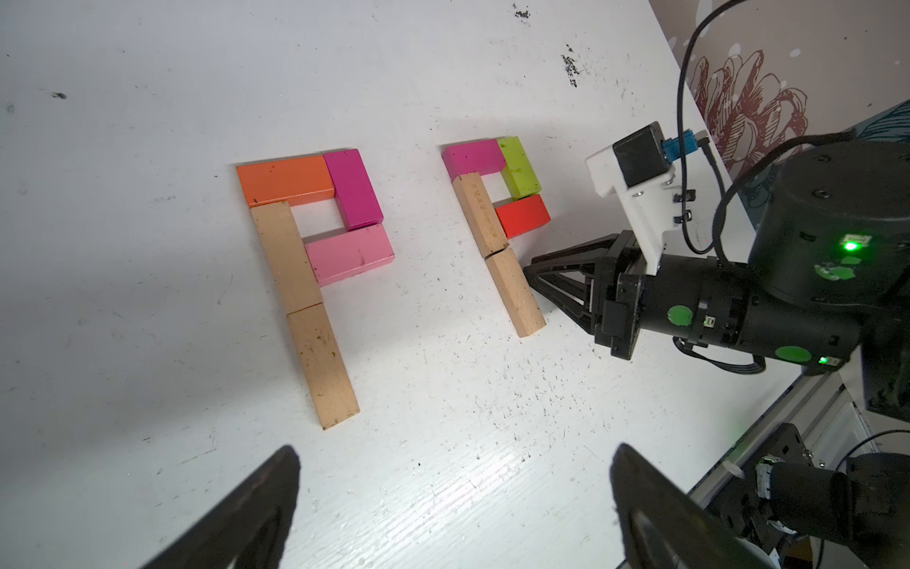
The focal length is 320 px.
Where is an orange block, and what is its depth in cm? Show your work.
Pixel: (283, 185)
Edges: (282, 159), (289, 205)
Apparent size = √((289 − 282)² + (205 − 159)²) = 47 px
True size ≈ 3.3 cm
Distance = focal length × true size ÷ apparent size = 320 × 3.3 ÷ 47 = 22.5 cm
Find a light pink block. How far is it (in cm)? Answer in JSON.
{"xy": [352, 256], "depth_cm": 23.9}
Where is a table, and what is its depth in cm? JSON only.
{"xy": [147, 123], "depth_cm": 22.1}
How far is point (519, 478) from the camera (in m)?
0.262
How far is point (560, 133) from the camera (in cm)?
39.3
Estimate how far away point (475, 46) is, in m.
0.371
